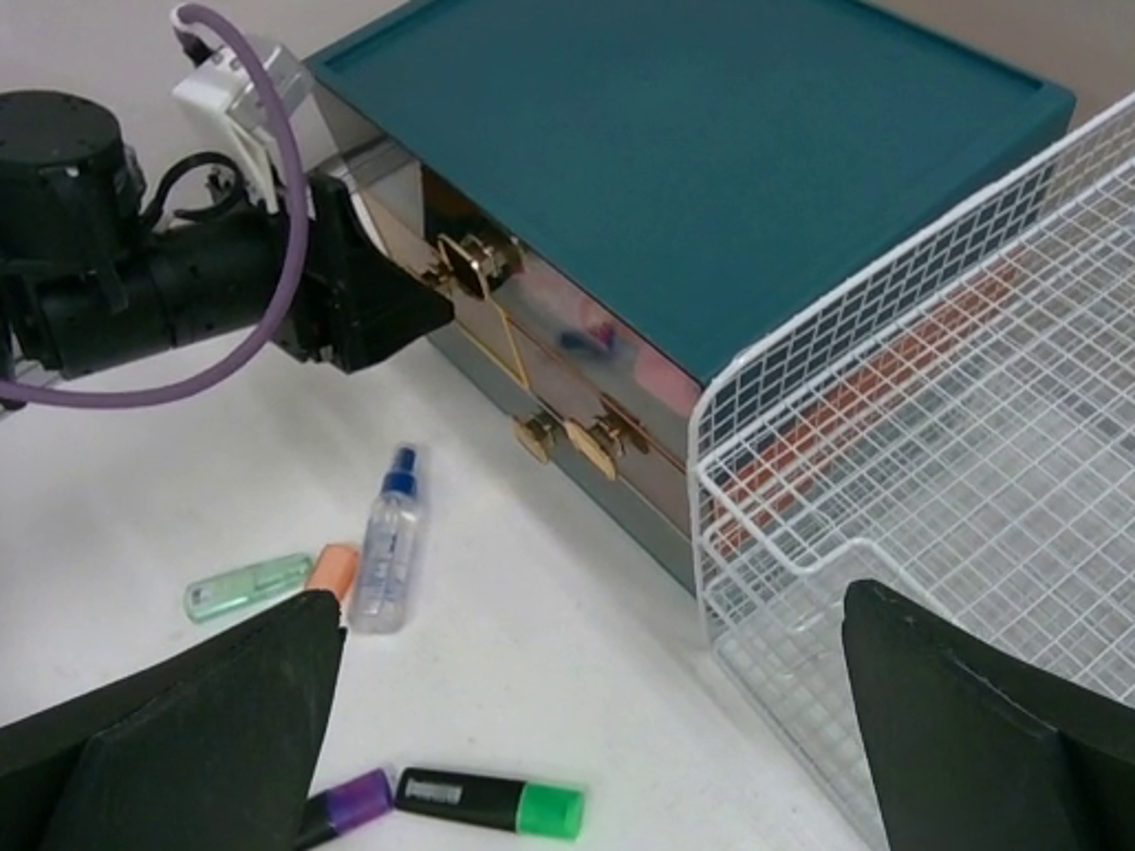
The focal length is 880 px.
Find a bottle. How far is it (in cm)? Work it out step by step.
Location: (388, 545)
Endpoints: (374, 633), (403, 446)
Apparent size = √((403 - 374)² + (633 - 446)²) = 189 px
Actual size ≈ 12.9 cm
Distance from the camera = focal length × actual size / apparent size = 880 × 12.9 / 189 = 60.1 cm
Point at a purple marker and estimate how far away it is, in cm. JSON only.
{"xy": [340, 810], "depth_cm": 47.4}
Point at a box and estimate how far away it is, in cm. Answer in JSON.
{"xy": [640, 155], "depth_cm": 40.0}
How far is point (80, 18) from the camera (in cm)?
66.7
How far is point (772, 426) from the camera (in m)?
0.348
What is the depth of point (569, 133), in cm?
41.5
